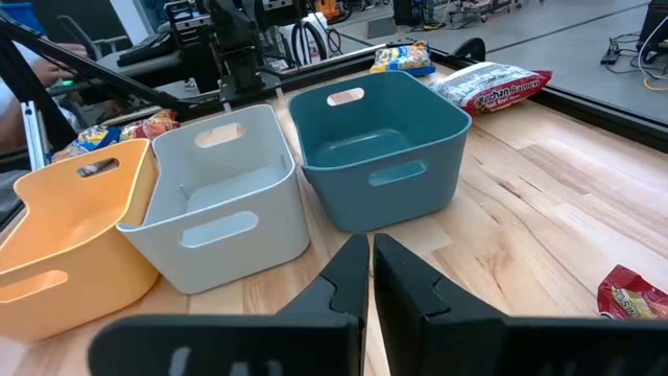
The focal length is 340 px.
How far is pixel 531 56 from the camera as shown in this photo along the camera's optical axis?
139.40 inches

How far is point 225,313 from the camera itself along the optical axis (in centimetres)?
26.9

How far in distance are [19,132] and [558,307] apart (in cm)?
104.4

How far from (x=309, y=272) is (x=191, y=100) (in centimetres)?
60.4

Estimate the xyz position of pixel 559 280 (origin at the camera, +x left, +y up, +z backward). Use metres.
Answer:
(-0.155, -0.062, -0.239)

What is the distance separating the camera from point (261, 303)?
0.271m

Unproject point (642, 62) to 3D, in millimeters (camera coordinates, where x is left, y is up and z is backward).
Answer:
(-2591, 1110, -2908)

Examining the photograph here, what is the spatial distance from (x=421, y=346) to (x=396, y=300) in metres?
0.015

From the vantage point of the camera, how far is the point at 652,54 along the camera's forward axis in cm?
291.8

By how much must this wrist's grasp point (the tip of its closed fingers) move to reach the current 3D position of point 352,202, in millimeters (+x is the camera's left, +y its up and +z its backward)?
(0, 10, -169)

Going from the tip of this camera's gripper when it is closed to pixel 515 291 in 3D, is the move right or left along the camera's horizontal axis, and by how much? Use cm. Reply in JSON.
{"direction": "right", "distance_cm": 11.3}

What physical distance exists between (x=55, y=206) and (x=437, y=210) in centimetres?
44.1

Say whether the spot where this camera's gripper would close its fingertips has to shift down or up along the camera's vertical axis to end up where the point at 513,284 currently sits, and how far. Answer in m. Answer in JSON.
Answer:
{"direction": "down", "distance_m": 0.048}

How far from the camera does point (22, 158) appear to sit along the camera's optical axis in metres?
0.690

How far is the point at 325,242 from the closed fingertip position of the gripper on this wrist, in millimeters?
207

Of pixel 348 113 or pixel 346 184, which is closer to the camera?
pixel 346 184

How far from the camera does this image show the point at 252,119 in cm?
41.3

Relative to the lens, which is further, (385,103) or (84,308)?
(385,103)

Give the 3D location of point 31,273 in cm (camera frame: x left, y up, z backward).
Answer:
(21.9, -5.8, -24.1)

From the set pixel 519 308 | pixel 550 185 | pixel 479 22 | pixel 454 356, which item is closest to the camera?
pixel 454 356

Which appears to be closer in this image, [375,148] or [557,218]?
[557,218]

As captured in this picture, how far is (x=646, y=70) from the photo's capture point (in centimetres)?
278.4

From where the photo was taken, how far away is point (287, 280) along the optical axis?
0.285 meters

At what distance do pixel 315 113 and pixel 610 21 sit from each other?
16.898ft

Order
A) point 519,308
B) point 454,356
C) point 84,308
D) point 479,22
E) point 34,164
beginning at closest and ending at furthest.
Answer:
point 454,356 < point 519,308 < point 84,308 < point 34,164 < point 479,22

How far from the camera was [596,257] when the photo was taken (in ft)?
0.813

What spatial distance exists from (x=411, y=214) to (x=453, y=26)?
19.164 ft
